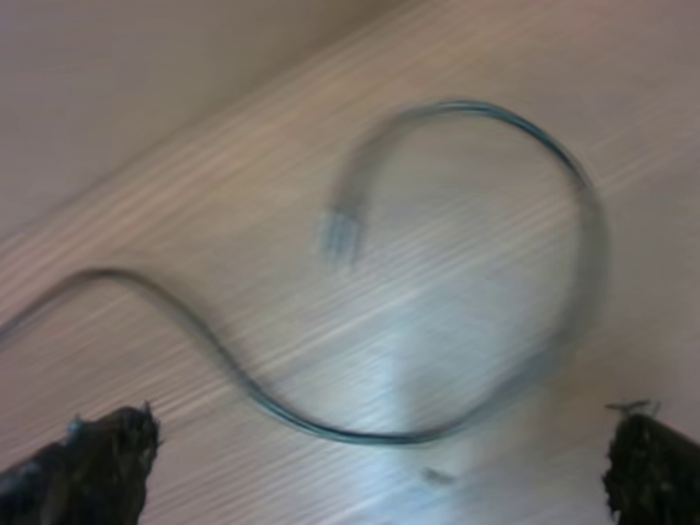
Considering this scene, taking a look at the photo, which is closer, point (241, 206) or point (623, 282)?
point (623, 282)

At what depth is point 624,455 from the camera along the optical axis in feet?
0.29

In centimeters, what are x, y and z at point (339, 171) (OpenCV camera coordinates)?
(-0.6, -5.4, 28.3)

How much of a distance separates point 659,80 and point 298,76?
20.9 centimetres

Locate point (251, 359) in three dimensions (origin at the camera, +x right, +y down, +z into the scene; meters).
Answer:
(-0.056, 0.056, 0.277)

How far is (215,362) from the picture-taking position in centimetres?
28.4

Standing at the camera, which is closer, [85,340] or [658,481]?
[658,481]

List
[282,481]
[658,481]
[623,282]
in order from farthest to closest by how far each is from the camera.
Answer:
[282,481] → [623,282] → [658,481]

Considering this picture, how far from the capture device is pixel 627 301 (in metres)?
0.22

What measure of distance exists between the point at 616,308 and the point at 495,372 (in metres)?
0.07

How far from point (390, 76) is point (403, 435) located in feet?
0.68

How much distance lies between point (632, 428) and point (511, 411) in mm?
151

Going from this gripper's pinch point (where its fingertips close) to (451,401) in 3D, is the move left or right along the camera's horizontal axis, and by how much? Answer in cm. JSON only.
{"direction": "right", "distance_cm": 4.4}

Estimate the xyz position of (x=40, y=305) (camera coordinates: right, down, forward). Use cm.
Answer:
(-20.7, 2.9, 33.3)

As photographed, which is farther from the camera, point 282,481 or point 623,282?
point 282,481

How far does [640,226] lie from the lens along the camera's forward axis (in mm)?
225

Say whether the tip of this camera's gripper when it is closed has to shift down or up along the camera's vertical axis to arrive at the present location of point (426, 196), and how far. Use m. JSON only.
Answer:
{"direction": "up", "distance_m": 0.072}

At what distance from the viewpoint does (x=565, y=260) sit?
0.766 ft

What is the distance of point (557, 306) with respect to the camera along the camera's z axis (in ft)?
0.76

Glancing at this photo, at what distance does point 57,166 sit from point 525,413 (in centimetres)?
31.2

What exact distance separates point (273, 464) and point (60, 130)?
235 mm

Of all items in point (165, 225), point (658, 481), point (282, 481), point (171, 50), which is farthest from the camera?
point (165, 225)

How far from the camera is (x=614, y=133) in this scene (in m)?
0.24

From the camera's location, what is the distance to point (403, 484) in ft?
0.78

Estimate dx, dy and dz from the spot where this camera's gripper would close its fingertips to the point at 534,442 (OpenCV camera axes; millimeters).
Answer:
(82, 53, 128)

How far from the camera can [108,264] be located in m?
0.32

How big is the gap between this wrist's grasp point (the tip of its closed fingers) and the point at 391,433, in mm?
160
